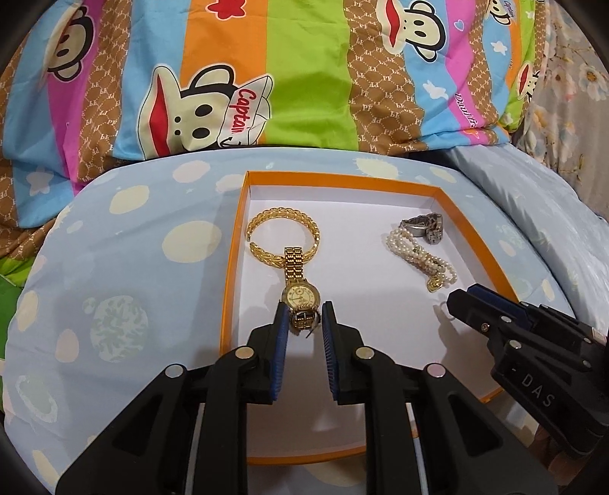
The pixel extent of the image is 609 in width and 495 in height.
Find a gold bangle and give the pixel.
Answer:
(284, 236)

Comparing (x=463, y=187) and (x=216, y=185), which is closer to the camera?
(x=216, y=185)

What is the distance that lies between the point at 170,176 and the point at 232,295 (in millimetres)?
199

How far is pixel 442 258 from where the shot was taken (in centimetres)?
19.0

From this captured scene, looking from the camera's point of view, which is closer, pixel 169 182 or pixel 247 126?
pixel 169 182

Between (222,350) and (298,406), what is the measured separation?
2.00 inches

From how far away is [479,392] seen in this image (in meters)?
0.105

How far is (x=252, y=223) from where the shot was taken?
7.20 inches

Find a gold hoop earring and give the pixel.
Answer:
(447,310)

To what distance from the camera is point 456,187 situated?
30.8 centimetres

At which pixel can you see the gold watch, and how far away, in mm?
(299, 284), 143 mm

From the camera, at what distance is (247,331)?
129 mm

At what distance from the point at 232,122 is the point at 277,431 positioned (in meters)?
0.374

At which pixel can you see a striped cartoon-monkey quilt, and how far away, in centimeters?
(305,76), 29.8 centimeters

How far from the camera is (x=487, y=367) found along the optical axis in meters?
0.117

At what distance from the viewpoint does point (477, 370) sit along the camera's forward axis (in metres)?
0.116

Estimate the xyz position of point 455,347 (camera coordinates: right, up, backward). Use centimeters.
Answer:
(10.7, -7.1, -13.0)

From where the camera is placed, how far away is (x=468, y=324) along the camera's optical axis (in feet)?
0.383

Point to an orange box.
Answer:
(232, 267)

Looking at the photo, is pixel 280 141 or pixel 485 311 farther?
pixel 280 141

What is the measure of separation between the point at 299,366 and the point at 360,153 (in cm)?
31.3

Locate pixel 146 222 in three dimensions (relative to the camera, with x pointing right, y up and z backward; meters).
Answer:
(-0.146, 0.023, -0.180)
